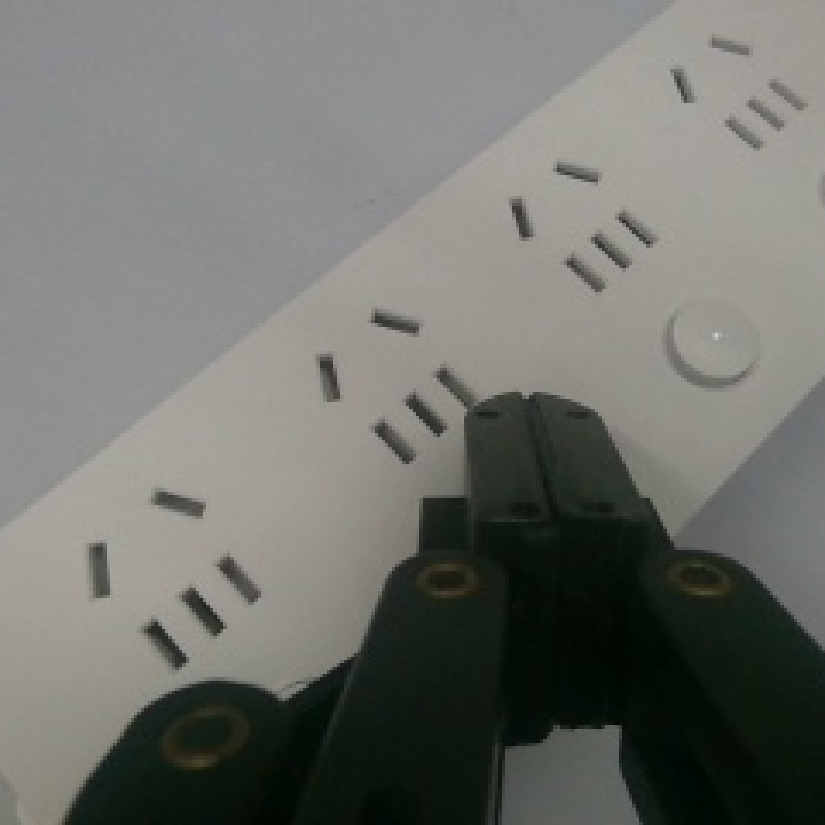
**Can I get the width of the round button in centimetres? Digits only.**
1.5

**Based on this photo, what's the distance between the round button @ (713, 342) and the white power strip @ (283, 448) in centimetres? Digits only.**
6.9

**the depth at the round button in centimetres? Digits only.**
11.9

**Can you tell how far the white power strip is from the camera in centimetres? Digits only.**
11.1

